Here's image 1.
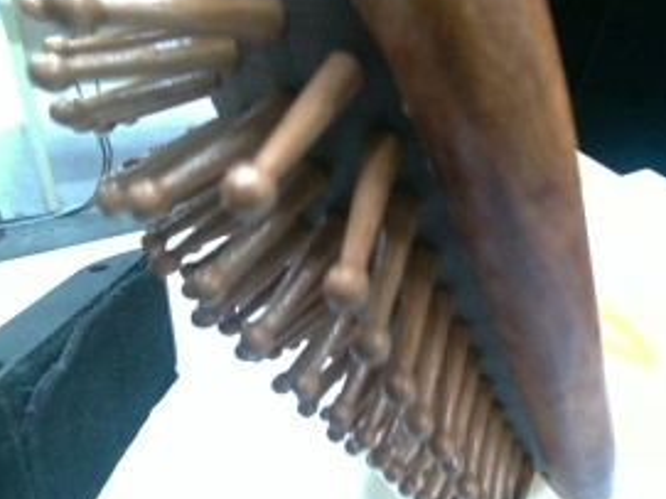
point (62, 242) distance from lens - 135 centimetres.
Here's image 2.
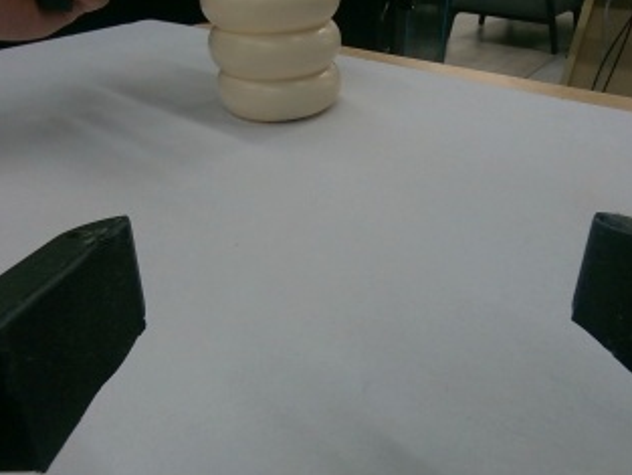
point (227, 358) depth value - 17 centimetres.
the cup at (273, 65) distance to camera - 31 centimetres.
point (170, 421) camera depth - 15 centimetres.
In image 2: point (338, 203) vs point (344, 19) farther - Point (344, 19).
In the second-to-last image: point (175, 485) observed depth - 21 centimetres.
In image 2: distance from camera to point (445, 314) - 18 centimetres.
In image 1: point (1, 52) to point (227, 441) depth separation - 209 centimetres.
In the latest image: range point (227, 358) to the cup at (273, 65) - 22 centimetres.
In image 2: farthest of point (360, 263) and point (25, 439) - Point (360, 263).
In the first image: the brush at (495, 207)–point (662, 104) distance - 115 centimetres.
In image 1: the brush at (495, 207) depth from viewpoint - 4 centimetres.
